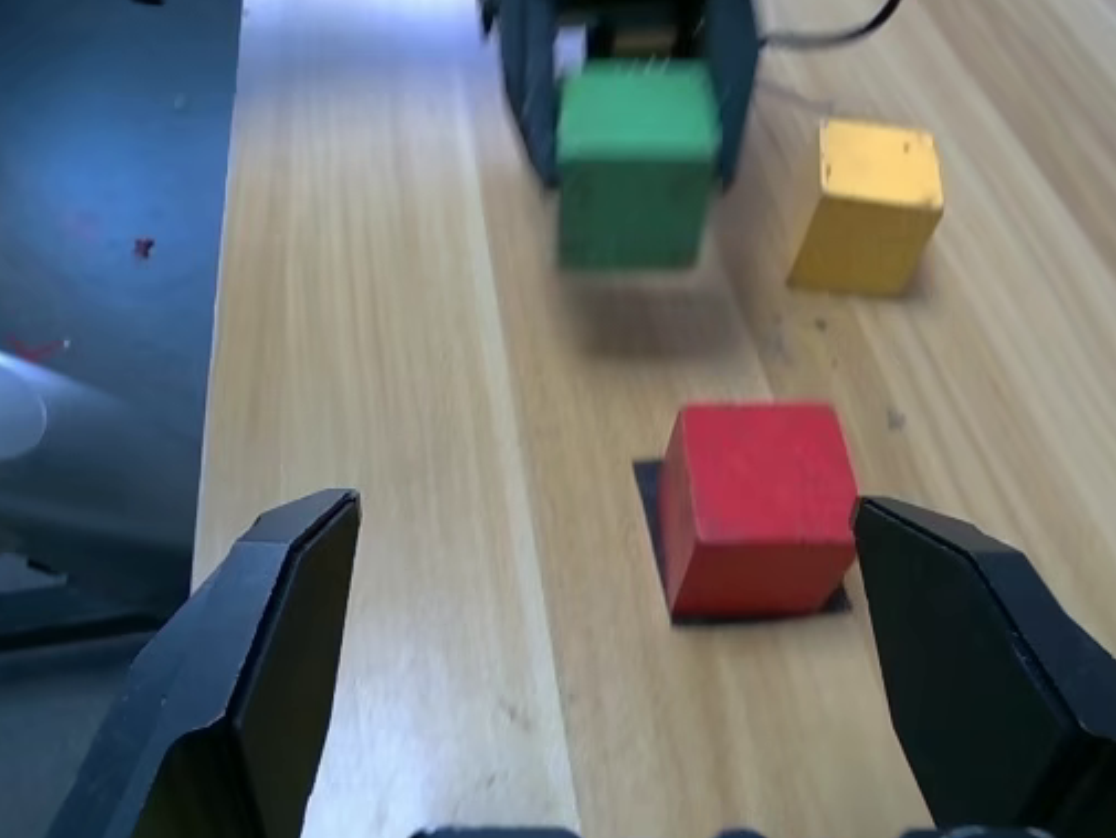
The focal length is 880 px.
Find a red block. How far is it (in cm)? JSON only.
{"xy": [765, 507], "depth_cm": 19.4}
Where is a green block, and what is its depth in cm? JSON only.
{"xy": [637, 164], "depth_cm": 21.3}
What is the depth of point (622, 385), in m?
0.261
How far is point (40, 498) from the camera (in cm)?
39.7
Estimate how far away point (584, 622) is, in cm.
21.8
